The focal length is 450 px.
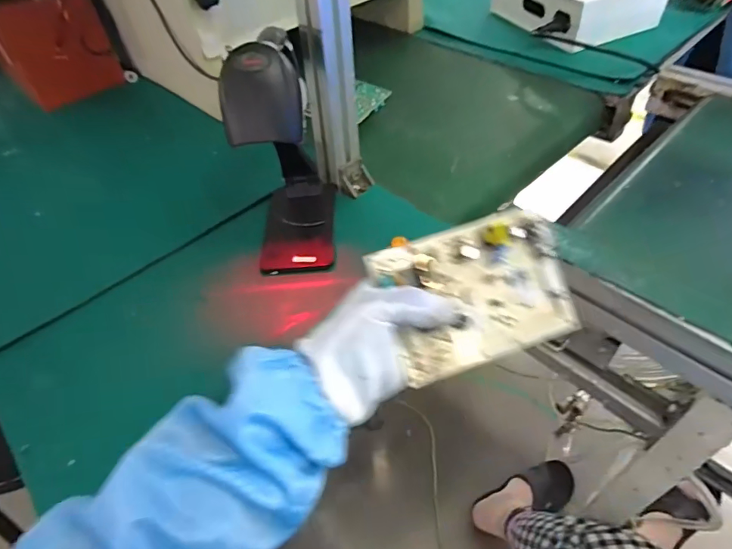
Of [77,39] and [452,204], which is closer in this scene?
[452,204]

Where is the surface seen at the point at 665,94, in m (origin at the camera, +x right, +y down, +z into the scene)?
(0.454, -0.273, 0.688)

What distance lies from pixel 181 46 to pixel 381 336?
1.976 feet

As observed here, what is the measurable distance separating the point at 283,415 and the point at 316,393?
0.028 m

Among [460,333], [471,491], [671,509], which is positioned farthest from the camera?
[471,491]

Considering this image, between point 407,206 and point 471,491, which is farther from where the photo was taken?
point 471,491

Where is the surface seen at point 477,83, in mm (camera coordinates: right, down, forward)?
(182, -311, 740)

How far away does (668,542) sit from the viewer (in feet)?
2.734

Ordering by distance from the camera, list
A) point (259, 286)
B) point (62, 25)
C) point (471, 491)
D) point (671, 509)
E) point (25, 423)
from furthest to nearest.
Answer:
point (471, 491)
point (671, 509)
point (62, 25)
point (259, 286)
point (25, 423)

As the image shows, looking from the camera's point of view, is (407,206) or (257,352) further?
(407,206)

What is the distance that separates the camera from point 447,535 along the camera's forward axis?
0.962 meters

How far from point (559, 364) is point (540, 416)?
2.088 ft

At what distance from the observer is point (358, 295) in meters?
0.320

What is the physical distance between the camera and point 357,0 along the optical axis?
0.860 m

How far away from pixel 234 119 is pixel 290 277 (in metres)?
0.167

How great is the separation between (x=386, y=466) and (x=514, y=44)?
982 millimetres

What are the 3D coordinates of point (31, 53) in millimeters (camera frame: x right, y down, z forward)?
(-562, -371, 763)

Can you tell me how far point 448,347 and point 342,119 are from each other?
0.319 meters

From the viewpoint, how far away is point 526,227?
0.341 m

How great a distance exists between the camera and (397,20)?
905 mm

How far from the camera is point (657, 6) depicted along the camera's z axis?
2.559ft

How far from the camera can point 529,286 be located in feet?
1.149

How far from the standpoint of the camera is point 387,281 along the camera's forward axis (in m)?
0.324
